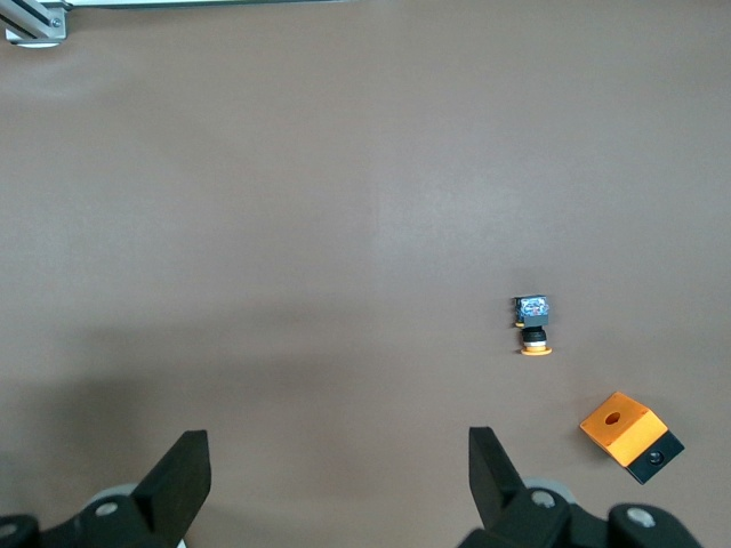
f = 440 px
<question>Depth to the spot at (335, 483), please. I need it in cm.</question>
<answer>It's 61.6 centimeters away.</answer>
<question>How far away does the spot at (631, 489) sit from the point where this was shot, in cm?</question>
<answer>It's about 61.0 centimeters away.</answer>
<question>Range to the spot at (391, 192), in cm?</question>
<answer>Looks like 59.3 centimeters.</answer>
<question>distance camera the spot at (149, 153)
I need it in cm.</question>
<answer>Looks like 59.7 centimeters.</answer>
